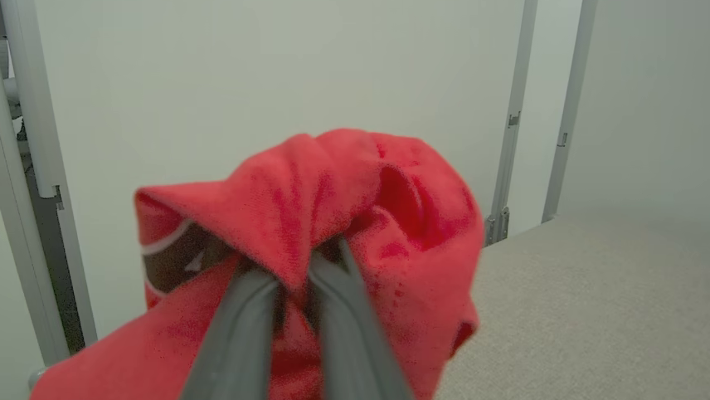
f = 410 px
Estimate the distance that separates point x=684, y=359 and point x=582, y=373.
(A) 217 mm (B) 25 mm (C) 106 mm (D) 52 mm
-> C
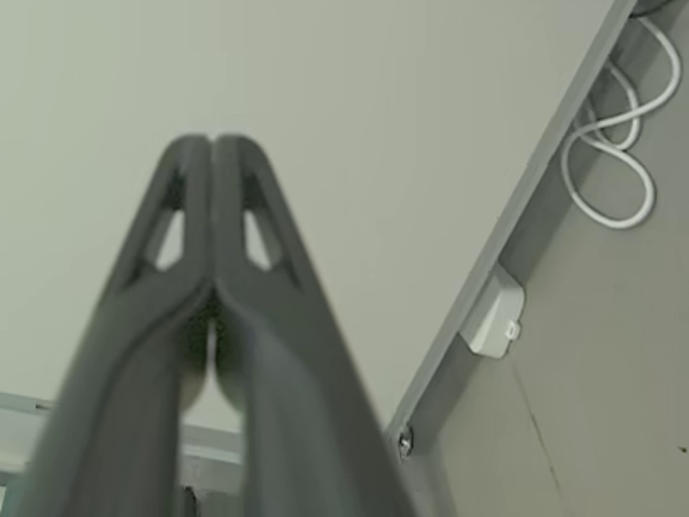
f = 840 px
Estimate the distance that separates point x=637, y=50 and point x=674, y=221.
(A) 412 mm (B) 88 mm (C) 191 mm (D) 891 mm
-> C
